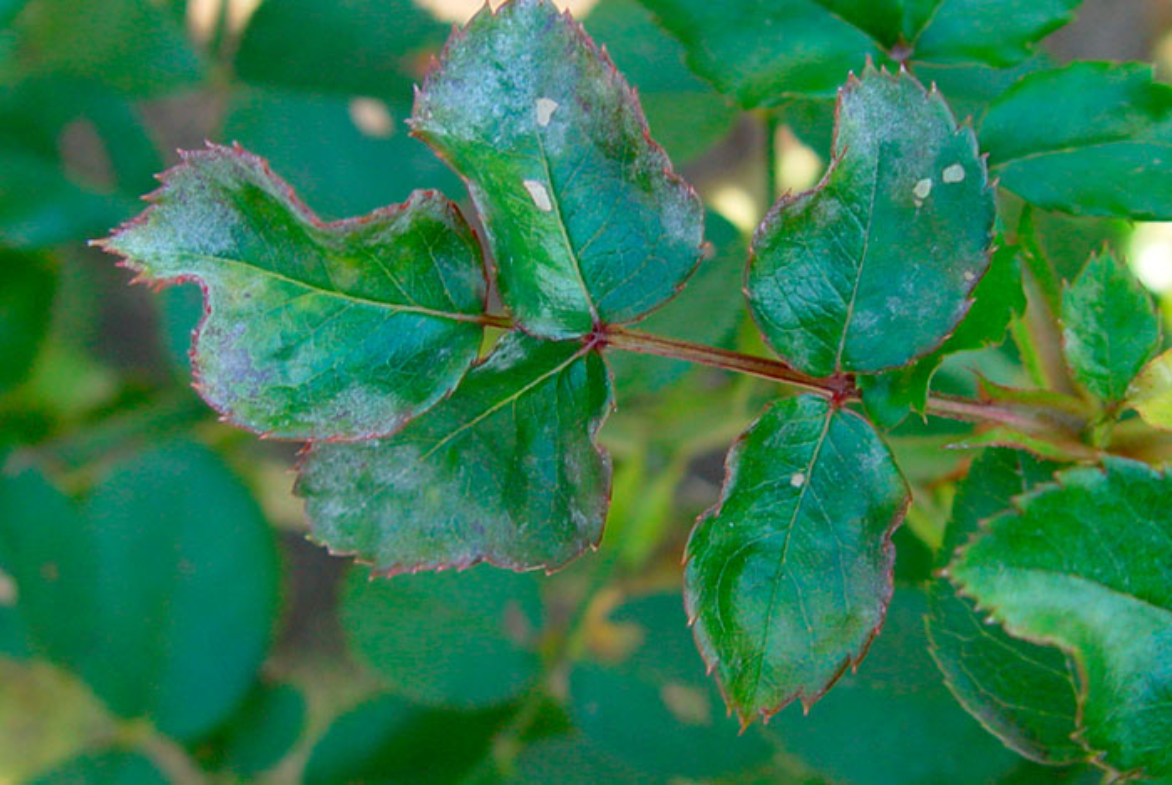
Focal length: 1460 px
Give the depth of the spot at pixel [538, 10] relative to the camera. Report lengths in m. 0.152
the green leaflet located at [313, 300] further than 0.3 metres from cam No.
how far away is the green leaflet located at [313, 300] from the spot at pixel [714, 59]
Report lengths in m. 0.063
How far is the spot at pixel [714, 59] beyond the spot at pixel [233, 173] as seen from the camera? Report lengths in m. 0.033
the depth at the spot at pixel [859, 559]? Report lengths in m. 0.158
